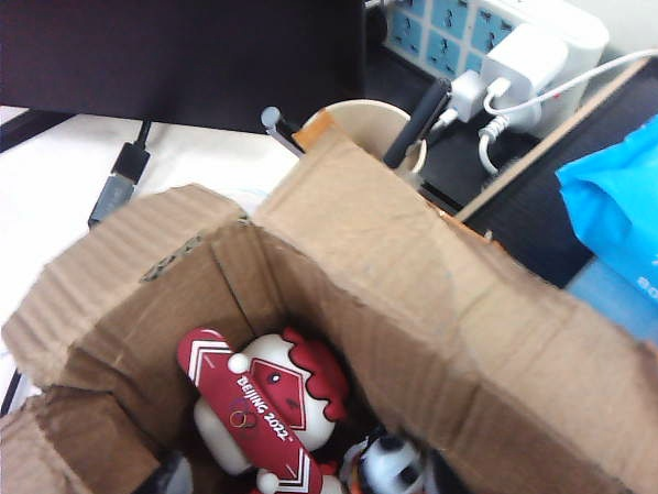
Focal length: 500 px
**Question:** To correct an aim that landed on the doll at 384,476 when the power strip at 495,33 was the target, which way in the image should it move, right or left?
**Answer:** right

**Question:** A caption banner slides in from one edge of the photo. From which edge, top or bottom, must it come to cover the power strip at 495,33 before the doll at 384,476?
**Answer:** top

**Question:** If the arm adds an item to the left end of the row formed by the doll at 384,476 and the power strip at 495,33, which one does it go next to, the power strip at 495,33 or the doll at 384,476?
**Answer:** the doll

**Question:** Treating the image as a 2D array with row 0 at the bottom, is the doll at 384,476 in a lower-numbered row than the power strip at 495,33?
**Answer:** yes

